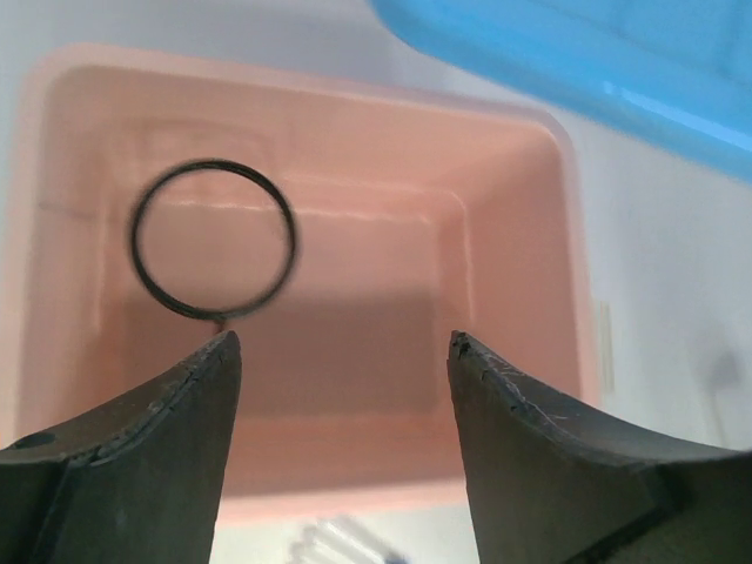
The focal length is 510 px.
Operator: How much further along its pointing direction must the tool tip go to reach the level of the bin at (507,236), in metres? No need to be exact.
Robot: 0.16m
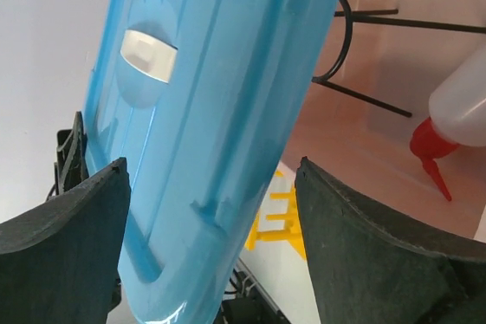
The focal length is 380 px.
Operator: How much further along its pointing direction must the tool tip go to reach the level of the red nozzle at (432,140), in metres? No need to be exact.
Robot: 0.10m
